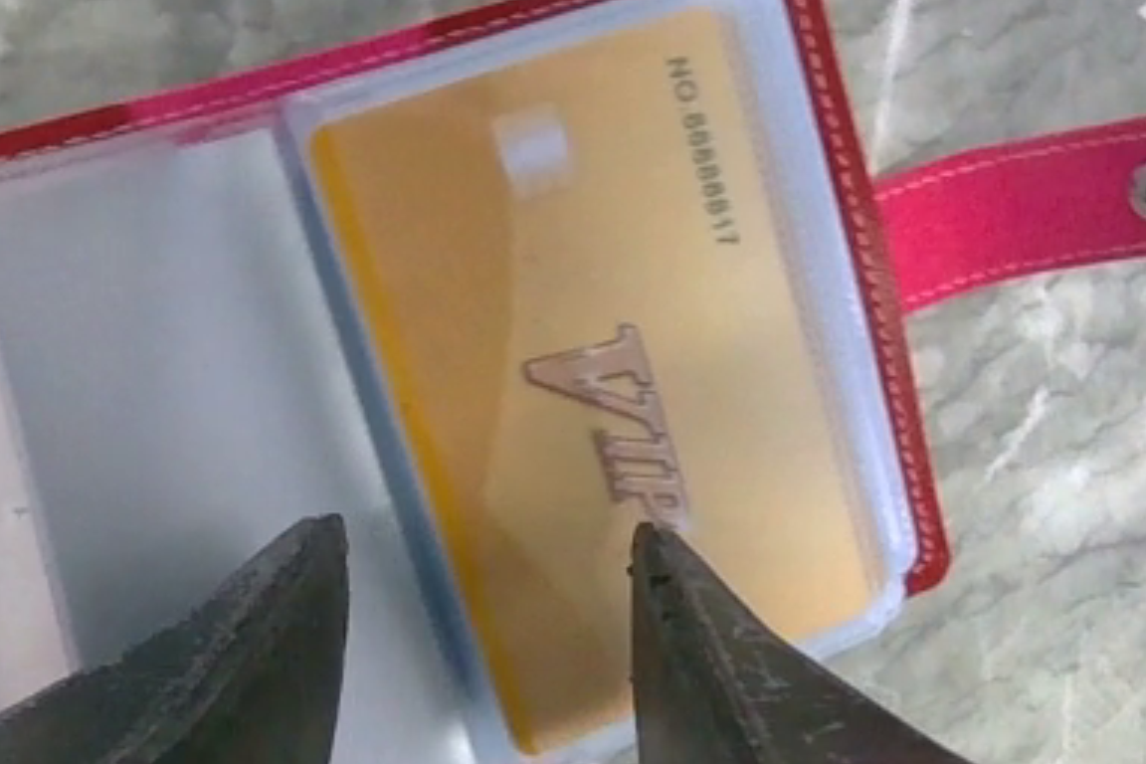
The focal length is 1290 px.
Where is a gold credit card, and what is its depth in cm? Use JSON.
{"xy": [547, 201], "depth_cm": 15.9}
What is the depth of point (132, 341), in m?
0.14
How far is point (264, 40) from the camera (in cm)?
16.4
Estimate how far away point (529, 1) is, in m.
0.17
